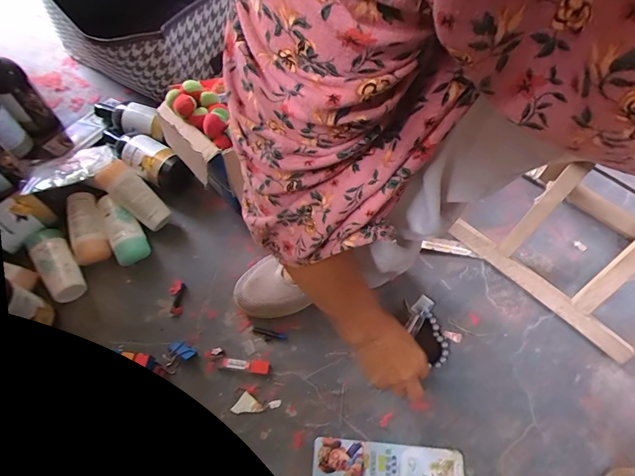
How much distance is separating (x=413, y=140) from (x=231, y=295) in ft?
1.356

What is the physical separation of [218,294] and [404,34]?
1.519 feet

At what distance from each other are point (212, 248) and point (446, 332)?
36.9cm

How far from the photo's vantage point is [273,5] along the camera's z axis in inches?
5.91

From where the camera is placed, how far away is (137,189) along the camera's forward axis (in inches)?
22.06

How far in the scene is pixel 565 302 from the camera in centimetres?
52.3

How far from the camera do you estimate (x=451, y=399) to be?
486 mm

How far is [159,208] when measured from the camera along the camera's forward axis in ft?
1.825

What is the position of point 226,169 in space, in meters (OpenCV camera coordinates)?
(-0.129, -0.097, 0.530)

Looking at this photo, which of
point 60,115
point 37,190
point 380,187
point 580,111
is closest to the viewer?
point 580,111

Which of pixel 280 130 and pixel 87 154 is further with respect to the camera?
pixel 87 154

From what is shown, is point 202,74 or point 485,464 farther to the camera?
point 202,74

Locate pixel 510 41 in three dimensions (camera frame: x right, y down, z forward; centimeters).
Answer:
(6.7, -6.8, 12.9)

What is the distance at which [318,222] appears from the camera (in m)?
0.248

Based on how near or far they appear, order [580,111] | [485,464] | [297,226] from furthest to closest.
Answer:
1. [485,464]
2. [297,226]
3. [580,111]

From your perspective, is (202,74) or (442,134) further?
(202,74)

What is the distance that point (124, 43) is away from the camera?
0.534 meters

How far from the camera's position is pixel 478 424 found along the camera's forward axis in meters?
0.472

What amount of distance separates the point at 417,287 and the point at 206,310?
1.023ft

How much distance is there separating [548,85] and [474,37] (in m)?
0.036

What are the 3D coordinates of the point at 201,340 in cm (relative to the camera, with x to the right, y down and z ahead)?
(-15.7, 13.8, 50.5)

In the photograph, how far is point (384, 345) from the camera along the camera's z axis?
15.80 inches

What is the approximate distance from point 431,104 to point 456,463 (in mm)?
443
